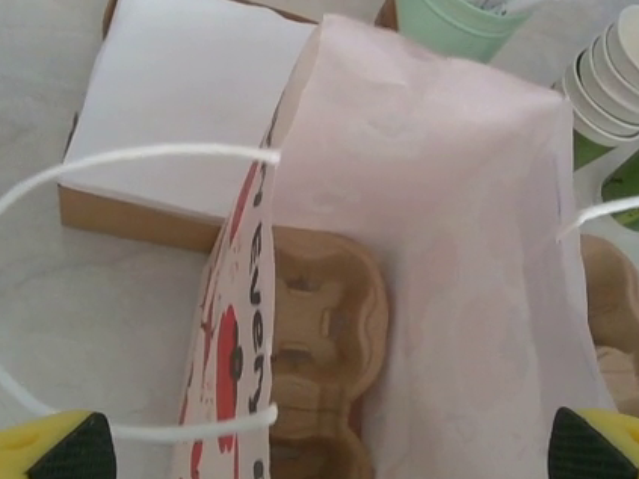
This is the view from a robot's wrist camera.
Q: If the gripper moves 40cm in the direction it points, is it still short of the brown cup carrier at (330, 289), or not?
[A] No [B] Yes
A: A
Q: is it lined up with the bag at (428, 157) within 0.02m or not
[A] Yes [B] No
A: B
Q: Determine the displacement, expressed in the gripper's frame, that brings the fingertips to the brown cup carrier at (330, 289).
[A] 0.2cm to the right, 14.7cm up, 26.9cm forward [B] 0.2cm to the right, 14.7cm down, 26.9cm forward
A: B
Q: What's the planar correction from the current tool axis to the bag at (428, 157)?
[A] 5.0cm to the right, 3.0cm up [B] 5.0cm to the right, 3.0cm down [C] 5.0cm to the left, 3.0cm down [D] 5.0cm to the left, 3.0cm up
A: B
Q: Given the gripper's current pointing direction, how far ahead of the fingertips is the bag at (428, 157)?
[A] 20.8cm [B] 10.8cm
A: A
